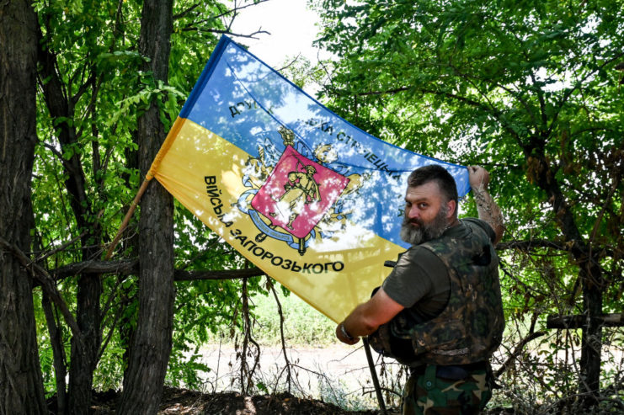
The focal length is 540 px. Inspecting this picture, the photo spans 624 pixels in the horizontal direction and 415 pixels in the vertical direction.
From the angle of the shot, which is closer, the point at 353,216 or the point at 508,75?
the point at 353,216

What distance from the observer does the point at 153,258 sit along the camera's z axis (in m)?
4.31

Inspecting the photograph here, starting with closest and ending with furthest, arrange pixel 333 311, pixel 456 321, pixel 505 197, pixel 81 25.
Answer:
pixel 456 321
pixel 333 311
pixel 81 25
pixel 505 197

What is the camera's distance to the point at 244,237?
3.99 m

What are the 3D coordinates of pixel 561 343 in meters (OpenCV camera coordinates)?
(2.12, 1.16, 4.59)

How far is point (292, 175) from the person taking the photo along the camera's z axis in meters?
4.19

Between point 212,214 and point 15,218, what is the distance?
58.2 inches

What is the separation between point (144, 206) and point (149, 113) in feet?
2.52

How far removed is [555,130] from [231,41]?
3.18 metres

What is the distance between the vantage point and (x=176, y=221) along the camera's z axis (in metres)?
5.86

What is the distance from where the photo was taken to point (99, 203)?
4.82 meters

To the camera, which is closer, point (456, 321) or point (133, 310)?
point (456, 321)

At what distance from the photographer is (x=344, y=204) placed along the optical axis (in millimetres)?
4254

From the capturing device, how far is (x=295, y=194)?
13.6 feet

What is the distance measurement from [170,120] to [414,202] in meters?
2.62

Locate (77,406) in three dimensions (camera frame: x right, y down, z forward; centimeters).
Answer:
(-200, 170, 459)

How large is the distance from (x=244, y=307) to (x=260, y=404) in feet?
3.27

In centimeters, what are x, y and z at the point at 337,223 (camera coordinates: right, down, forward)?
(20, 12, 420)

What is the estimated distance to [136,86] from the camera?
437 cm

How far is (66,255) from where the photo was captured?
511 centimetres

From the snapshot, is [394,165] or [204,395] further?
[204,395]

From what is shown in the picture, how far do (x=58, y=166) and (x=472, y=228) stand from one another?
13.1 feet

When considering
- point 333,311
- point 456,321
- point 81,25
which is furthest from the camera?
point 81,25
